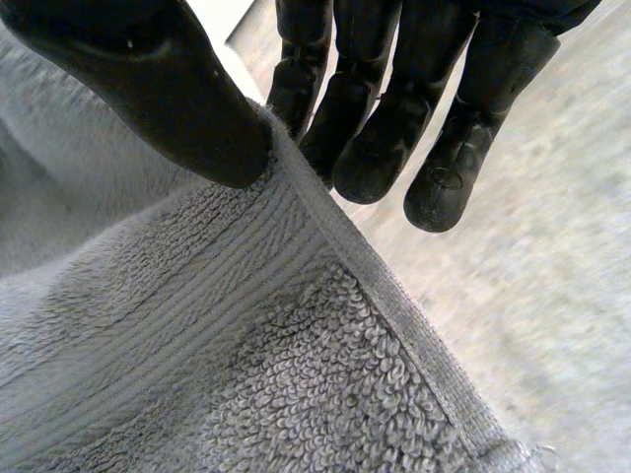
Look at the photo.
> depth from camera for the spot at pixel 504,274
597 mm
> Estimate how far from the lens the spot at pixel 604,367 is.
521 mm
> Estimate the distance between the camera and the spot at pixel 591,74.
535 mm
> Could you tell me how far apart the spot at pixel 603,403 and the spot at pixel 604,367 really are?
49 mm
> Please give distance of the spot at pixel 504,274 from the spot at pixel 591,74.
305 mm
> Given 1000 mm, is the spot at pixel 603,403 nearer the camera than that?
yep
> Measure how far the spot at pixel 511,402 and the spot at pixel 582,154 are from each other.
381 mm
